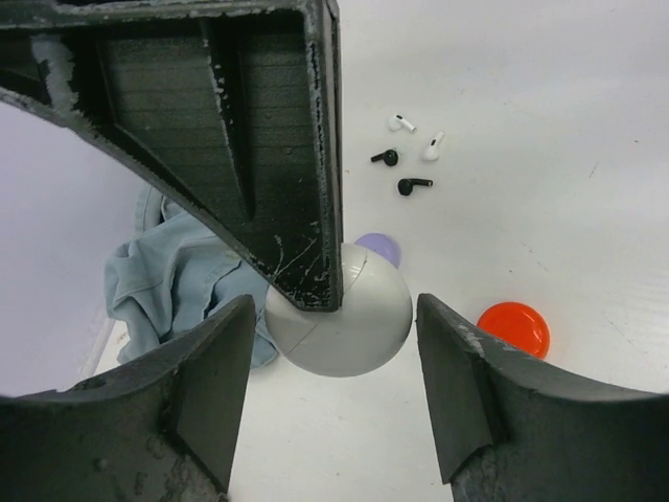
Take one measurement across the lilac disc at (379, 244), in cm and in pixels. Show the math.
Real size ≈ 3.8 cm
Opposite edges: (364, 235), (400, 256)
Size in the image = sqrt((400 - 364)^2 + (256 - 235)^2) = 42 px
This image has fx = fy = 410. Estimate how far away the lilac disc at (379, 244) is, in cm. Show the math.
Distance from the camera = focal length * real size / size in the image = 410 * 3.8 / 42 = 37.1 cm
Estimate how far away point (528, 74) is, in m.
0.361
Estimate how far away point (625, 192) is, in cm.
28.7
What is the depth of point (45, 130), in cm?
50.6
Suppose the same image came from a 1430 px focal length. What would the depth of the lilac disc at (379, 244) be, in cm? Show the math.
Distance from the camera = focal length * real size / size in the image = 1430 * 3.8 / 42 = 129.4 cm
